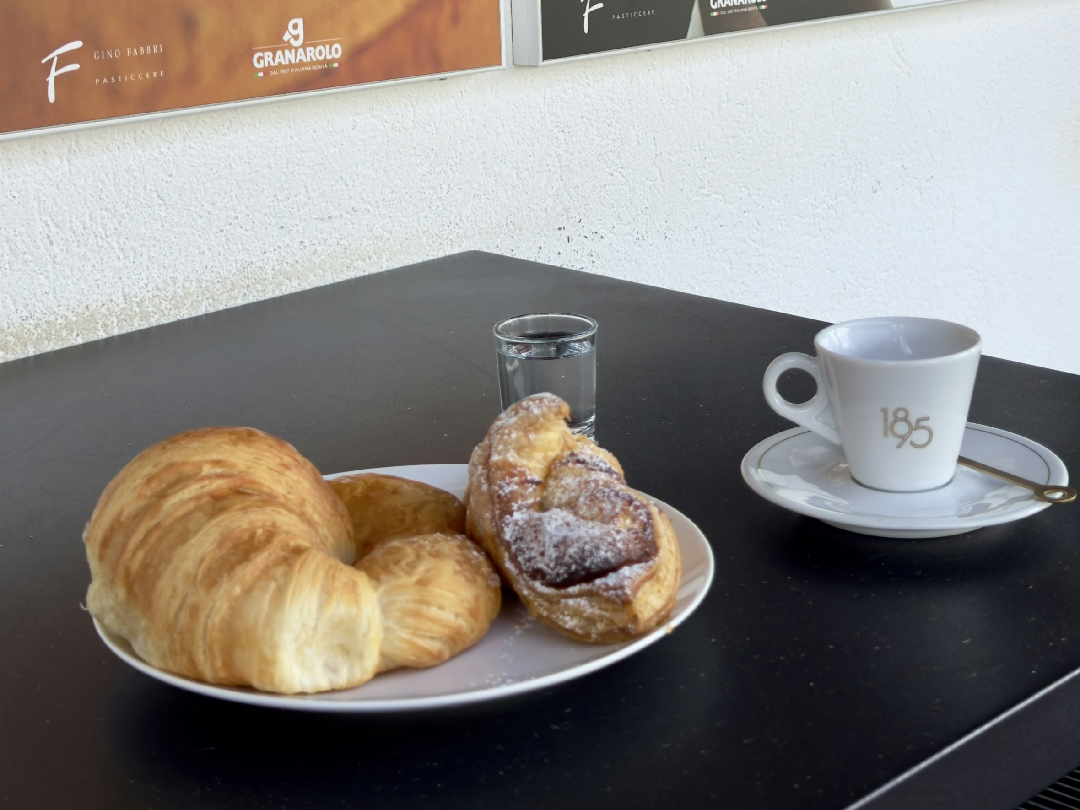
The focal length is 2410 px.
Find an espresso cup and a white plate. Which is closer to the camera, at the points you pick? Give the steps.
Espresso cup: pixel (887, 396), depth ~ 91.9 cm
White plate: pixel (488, 656), depth ~ 80.5 cm
Comparison: 80.5 < 91.9
Answer: white plate
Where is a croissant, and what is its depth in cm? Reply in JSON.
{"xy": [278, 566], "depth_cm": 78.0}
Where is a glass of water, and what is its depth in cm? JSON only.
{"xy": [551, 363], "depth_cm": 101.4}
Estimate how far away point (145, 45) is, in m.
1.25
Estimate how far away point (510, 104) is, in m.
1.46
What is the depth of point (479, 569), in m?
0.82
